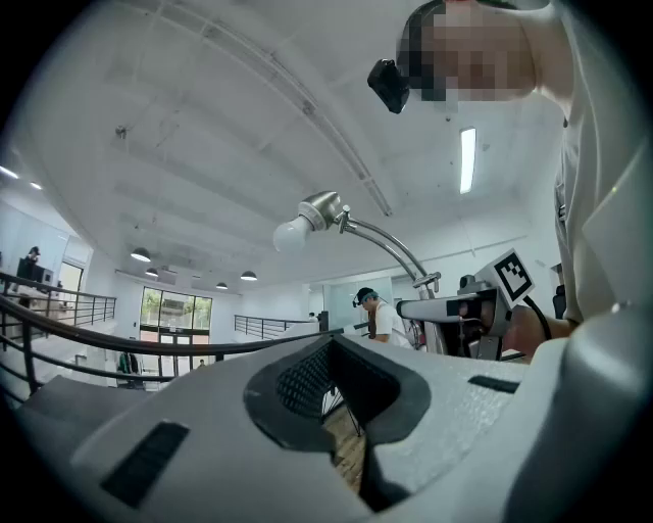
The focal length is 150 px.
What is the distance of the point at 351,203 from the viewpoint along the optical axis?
151.60 inches

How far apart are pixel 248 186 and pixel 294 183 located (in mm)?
1179

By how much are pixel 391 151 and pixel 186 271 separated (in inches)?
335.27

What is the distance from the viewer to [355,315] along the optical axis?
6.165 metres

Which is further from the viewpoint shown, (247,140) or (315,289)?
(315,289)

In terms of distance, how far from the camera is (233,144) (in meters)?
2.080

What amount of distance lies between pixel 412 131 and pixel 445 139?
0.635 metres

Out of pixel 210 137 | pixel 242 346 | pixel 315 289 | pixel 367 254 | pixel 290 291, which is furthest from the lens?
pixel 315 289

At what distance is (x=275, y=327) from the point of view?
5877 millimetres

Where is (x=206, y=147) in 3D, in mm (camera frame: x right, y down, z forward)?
(-2282, -2137, 2063)

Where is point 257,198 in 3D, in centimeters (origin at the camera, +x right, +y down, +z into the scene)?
(-182.6, -162.1, 366.4)

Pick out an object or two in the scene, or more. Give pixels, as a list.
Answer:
- lamp (321, 211)

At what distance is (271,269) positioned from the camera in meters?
6.542

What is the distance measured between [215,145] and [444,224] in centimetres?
504.2

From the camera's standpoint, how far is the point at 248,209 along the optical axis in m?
3.924

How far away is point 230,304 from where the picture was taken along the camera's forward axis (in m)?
8.207

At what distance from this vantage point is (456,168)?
90.22 inches

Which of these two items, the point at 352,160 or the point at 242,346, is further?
the point at 352,160
